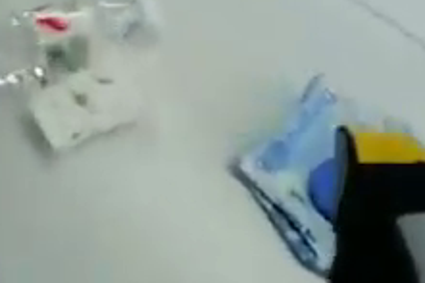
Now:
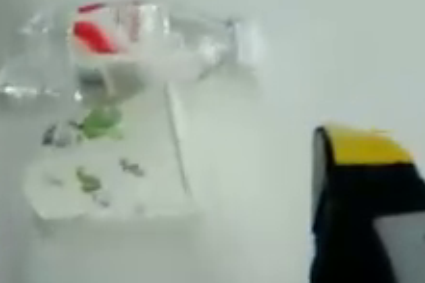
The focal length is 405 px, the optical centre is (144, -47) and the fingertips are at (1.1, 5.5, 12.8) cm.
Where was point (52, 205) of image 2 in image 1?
[53, 120]
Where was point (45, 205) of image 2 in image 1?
[47, 121]
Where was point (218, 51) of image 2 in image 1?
[130, 19]
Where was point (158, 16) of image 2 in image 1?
[91, 5]
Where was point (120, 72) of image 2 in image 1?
[76, 42]
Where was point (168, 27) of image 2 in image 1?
[100, 10]
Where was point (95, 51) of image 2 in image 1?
[55, 30]
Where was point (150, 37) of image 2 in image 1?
[89, 17]
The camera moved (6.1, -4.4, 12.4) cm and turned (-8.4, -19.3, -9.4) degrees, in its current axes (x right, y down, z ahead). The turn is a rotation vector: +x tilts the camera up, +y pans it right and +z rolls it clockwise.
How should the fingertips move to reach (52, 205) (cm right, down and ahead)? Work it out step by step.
Same point in image 1: (53, 120)
Lens distortion: too large to triangulate
Estimated depth ≈ 16.2 cm
Right of the camera ≈ -4.3 cm
Down from the camera ≈ 12.0 cm
From the fingertips = (right, down, depth) - fingertips = (-4.3, 12.0, 16.2) - (1.1, 5.5, 12.8) = (-5.4, 6.5, 3.4) cm
Between the fingers? no
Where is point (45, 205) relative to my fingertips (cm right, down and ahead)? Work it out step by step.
Same point in image 1: (47, 121)
Lens distortion: too large to triangulate
Estimated depth ≈ 16.2 cm
Right of the camera ≈ -4.7 cm
Down from the camera ≈ 12.0 cm
From the fingertips = (right, down, depth) - fingertips = (-4.7, 12.0, 16.2) - (1.1, 5.5, 12.8) = (-5.8, 6.5, 3.4) cm
Between the fingers? no
